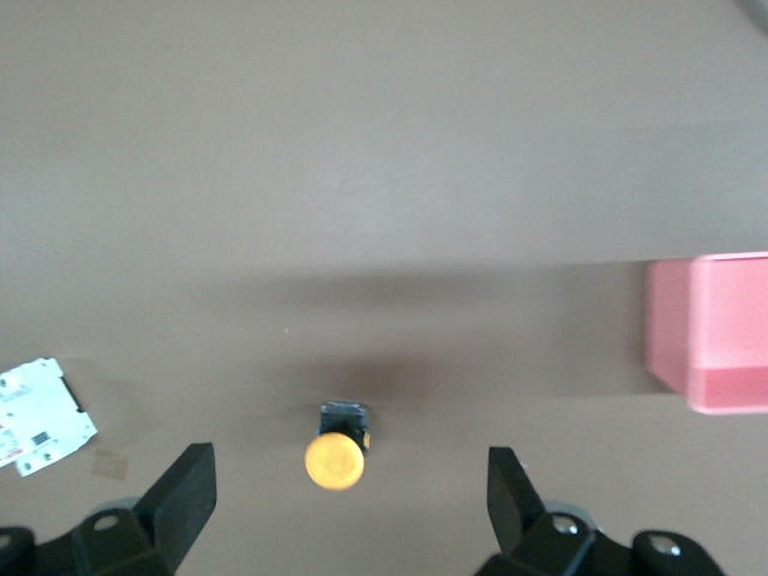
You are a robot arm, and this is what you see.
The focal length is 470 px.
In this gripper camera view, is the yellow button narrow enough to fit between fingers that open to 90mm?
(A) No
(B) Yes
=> B
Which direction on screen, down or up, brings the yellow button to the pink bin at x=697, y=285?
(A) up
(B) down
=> A
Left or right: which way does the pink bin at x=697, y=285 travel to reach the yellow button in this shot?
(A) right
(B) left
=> B
